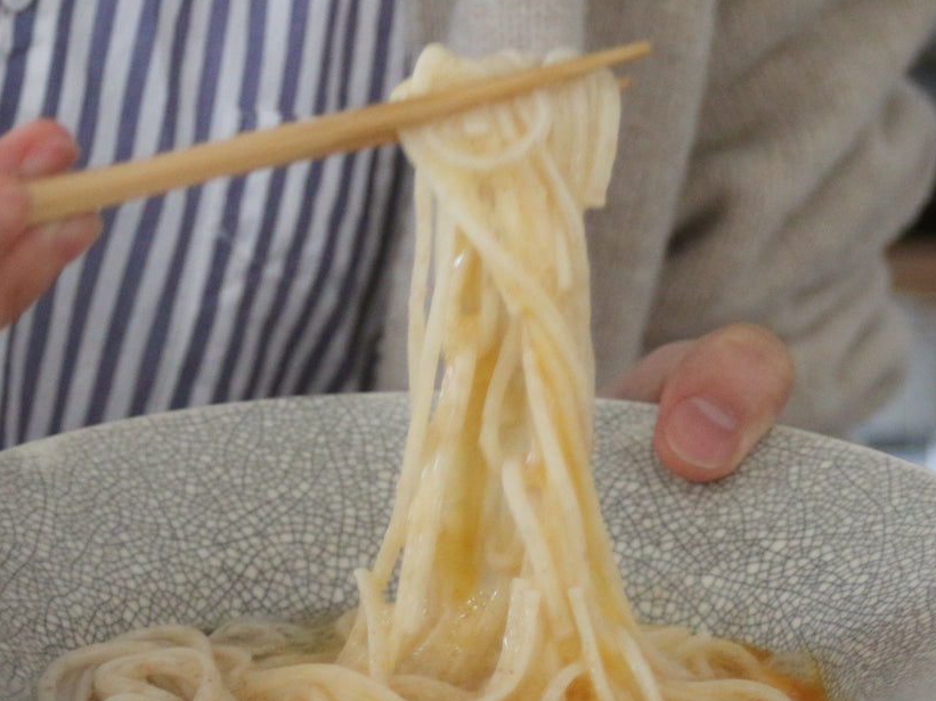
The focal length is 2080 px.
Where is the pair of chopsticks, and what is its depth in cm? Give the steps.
Position in the image: (295, 141)
Opposite edges: (31, 210), (646, 50)
Apparent size = sqrt((646 - 31)^2 + (210 - 50)^2) = 635 px
Real size: about 15.5 cm
Distance from the camera = focal length * real size / apparent size = 2080 * 15.5 / 635 = 50.8 cm
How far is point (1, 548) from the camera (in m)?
0.52
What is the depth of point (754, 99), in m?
0.74
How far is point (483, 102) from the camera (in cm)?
53.8
